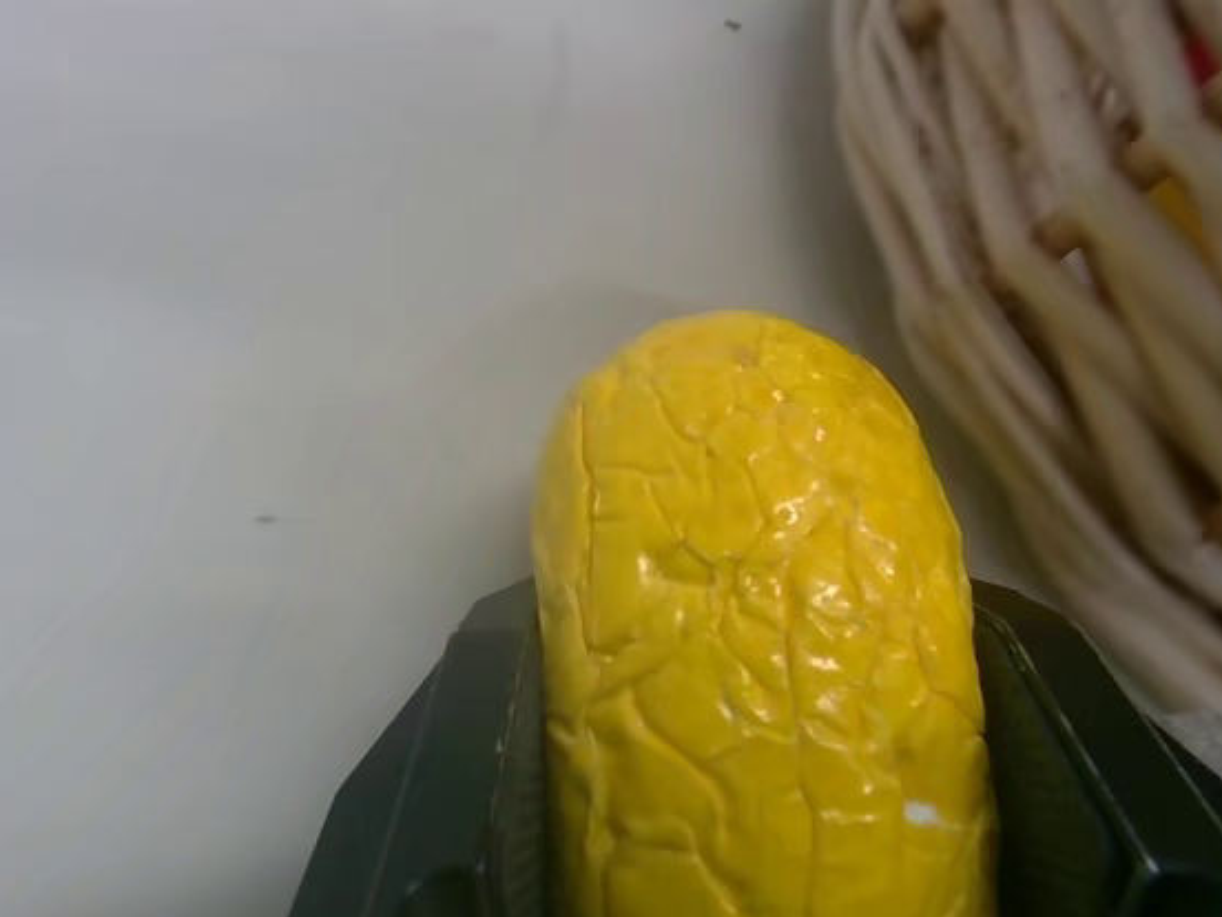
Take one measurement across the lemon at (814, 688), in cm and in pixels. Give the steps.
Physical size ≈ 3.5 cm
Edges: (548, 703), (974, 680)
Size in pixels = √((974 − 548)² + (703 − 680)²) = 427 px
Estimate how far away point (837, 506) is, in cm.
7.3
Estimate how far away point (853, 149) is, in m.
0.12
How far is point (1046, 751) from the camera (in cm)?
6.7
